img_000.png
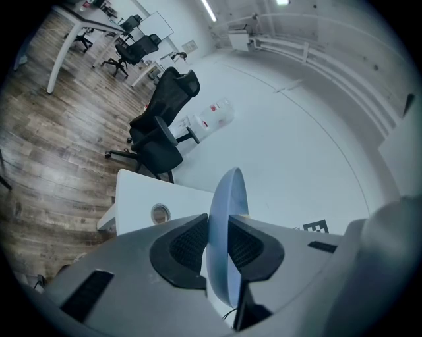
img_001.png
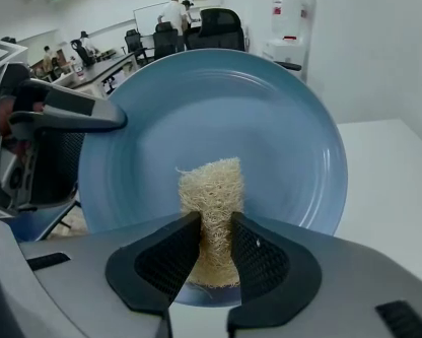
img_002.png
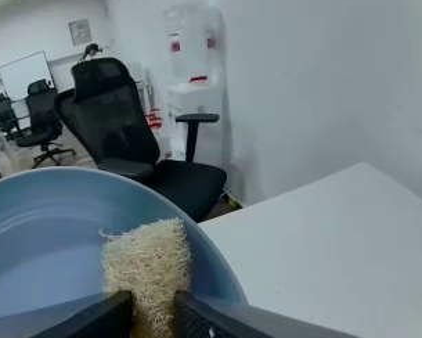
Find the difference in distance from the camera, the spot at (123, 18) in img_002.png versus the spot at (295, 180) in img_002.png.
Approx. 1.695 m.
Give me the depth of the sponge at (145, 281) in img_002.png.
Approx. 0.094 m.
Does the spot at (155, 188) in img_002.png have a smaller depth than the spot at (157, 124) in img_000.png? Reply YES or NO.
NO.
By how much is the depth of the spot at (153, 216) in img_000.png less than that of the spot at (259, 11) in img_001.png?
1.080 m.
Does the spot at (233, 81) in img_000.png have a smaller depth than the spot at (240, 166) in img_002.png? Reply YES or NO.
NO.
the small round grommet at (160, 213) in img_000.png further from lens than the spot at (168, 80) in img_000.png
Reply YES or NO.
NO.
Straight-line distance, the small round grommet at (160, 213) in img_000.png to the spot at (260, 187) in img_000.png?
Approx. 0.908 m.
